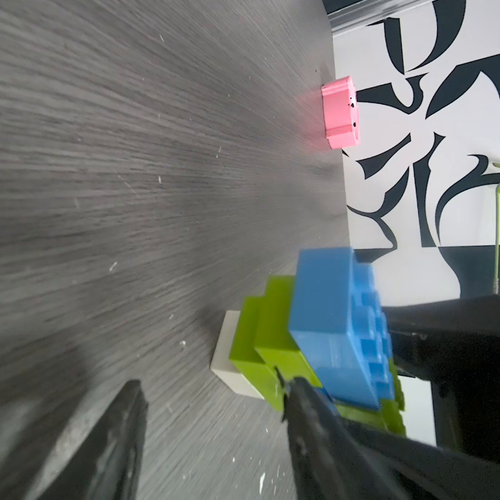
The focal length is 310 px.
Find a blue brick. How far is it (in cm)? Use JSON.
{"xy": [338, 320], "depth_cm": 9.3}
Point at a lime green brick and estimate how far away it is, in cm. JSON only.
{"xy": [277, 349], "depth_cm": 11.2}
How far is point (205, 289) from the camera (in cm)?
15.9
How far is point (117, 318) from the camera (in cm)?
10.8
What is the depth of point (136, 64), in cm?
12.6
